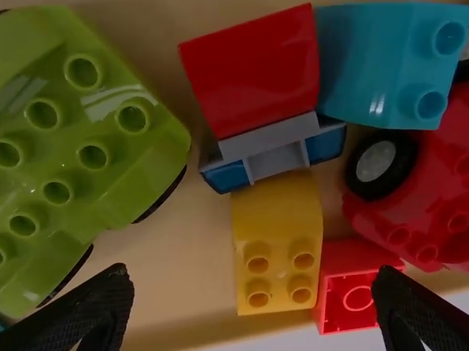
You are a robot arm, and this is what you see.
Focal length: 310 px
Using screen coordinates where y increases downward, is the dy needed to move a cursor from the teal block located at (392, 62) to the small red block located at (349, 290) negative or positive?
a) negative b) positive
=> b
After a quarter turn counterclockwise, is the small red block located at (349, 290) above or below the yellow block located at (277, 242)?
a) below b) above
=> b
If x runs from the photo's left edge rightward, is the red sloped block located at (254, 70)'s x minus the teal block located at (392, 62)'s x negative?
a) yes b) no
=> a
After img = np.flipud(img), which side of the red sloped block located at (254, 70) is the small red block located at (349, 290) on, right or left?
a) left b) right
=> b
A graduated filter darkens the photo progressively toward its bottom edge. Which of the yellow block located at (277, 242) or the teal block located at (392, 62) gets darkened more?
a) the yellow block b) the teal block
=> a
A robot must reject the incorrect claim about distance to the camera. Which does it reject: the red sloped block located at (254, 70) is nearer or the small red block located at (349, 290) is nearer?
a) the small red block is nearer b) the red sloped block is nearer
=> a
